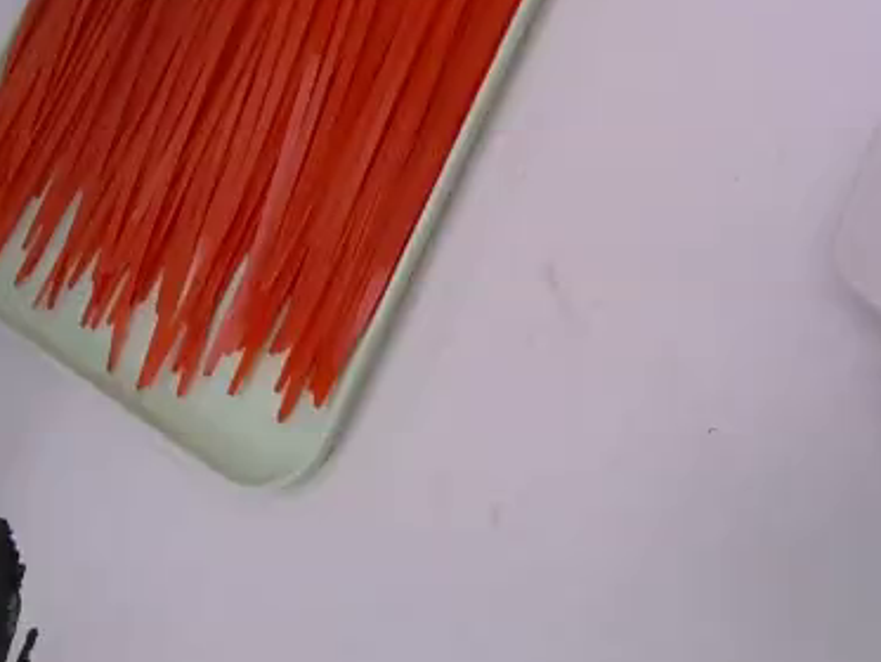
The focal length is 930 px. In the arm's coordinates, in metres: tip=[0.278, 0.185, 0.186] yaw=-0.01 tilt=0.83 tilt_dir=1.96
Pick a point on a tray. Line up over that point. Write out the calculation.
Tray: at (251, 445)
Spot straight below the gripper: (743, 516)
Error right in the image ≈ -0.182 m
Error up in the image ≈ 0.026 m
Image right, in the arm's axes = (cos(yaw), sin(yaw)) = (cos(-0.01), sin(-0.01)) = (1.000, -0.010)
Image up, in the arm's axes = (-sin(yaw), cos(yaw)) = (0.010, 1.000)
Move = error right × image right + error up × image up = -0.182 × (1.000, -0.010) + 0.026 × (0.010, 1.000) = (-0.182, 0.028) m
New position = tip + move = (0.278, 0.185) + (-0.182, 0.028) = (0.096, 0.213) m
Distance to move = √((-0.182)² + 0.028²) = 0.184 m
Lined up before the move (within 0.02 m)? 0.184 ≥ 0.02, so no
